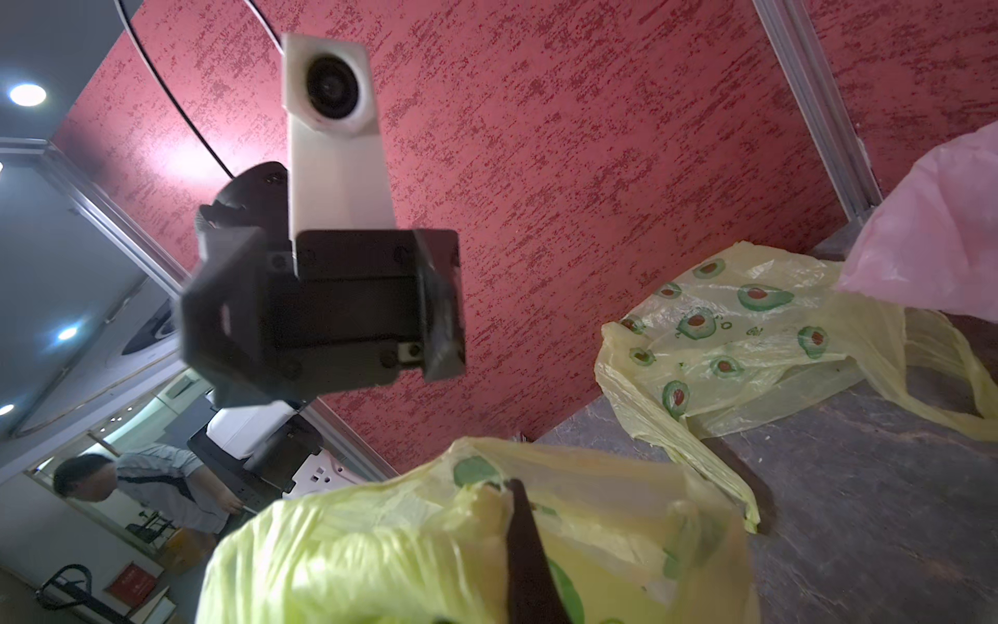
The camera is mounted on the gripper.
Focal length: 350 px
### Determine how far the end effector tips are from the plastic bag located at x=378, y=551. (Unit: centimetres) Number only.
3.9

